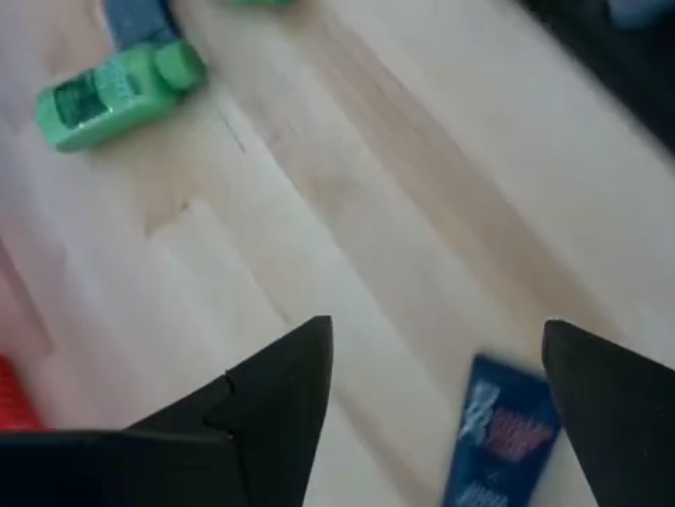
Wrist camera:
To push the green tube at (123, 93) off the nearer of the photo's left and right edges, which side of it do I poke, left or right?
Answer: Right
If this photo were flipped horizontally, which side of the dark blue tube at (511, 424) would the green tube at (123, 93) appear on, left or right?
Answer: Right
